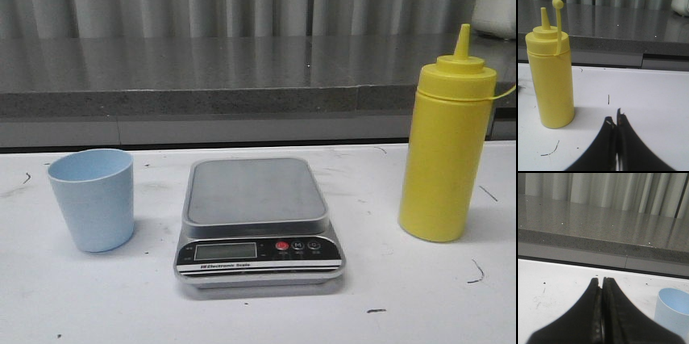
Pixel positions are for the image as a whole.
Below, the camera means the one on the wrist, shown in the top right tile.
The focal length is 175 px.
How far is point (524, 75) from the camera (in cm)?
47.0
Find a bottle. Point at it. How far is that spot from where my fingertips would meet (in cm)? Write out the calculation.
Where the fingertips would meet: at (617, 129), depth ≈ 11.7 cm
Bottle: at (550, 74), depth ≈ 26.0 cm
Ahead = object depth − fingertip depth = 26.0 − 11.7 = 14.3 cm
Right of the fingertips ≈ -9.4 cm
Down from the fingertips ≈ -4.1 cm
Total distance = √(ahead² + right² + down²) = √(14.3² + (-9.4)² + (-4.1)²) = 17.6 cm
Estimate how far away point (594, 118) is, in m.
0.35
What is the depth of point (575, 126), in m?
0.32
